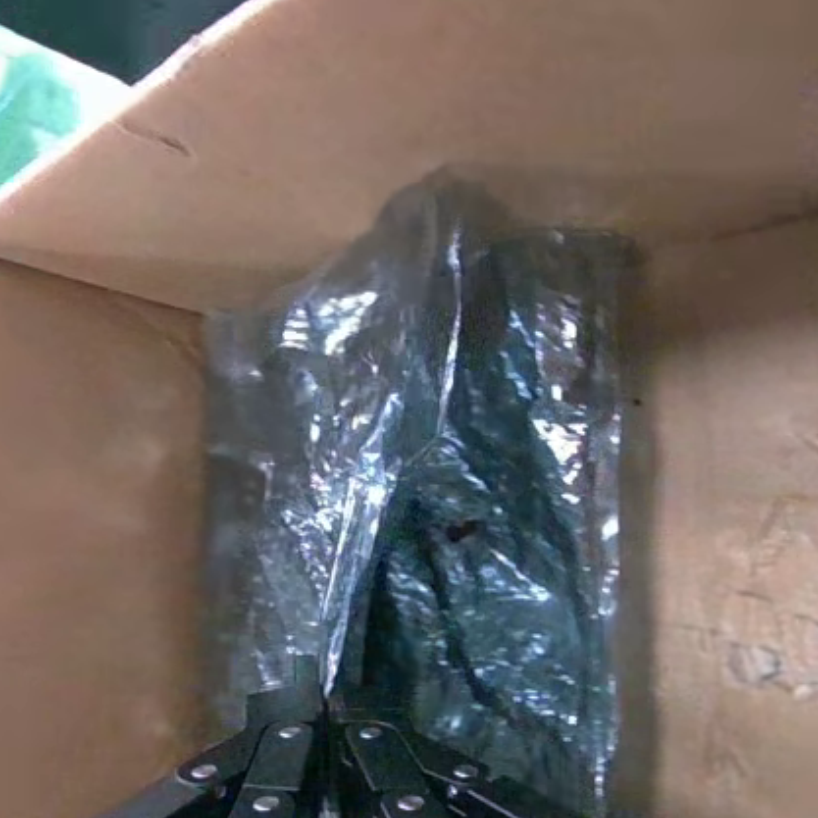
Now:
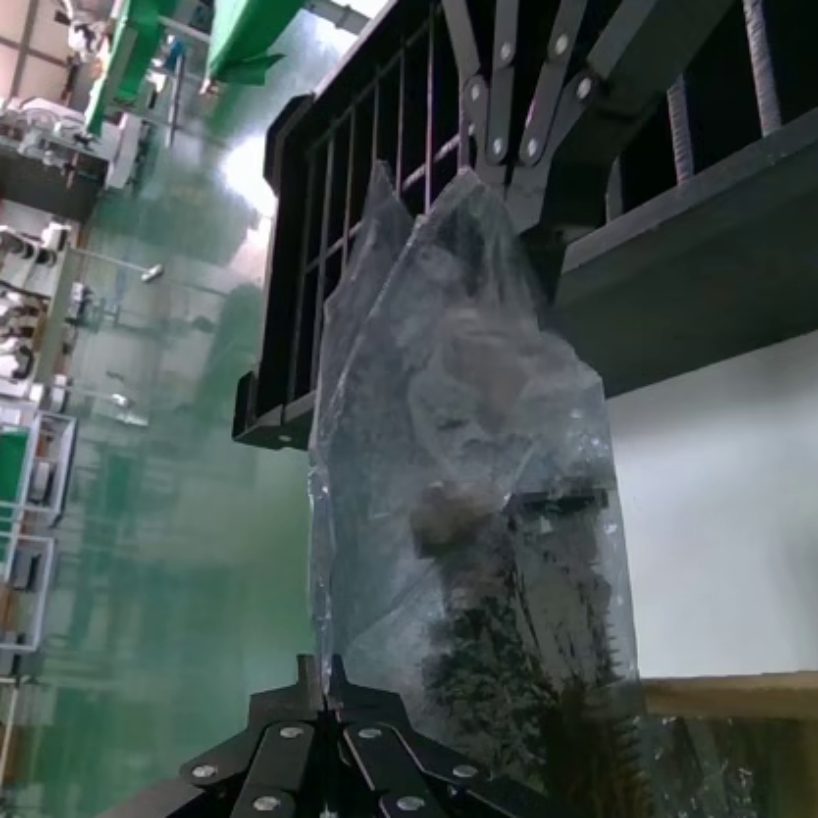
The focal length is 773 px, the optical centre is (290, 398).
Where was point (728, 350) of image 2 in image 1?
out of view
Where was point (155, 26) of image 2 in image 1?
out of view
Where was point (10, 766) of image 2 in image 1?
out of view
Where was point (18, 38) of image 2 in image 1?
out of view
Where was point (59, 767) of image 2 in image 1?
out of view
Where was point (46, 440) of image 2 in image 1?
out of view
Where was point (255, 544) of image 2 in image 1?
hidden
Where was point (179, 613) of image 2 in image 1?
out of view
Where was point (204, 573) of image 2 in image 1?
out of view
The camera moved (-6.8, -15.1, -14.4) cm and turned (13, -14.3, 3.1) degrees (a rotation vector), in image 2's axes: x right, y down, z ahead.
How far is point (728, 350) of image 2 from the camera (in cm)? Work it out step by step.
In image 1: out of view, so can't triangulate
Depth by eye ~ 42.8 cm
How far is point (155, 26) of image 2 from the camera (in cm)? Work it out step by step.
In image 1: out of view, so can't triangulate
Depth by eye ~ 535.7 cm
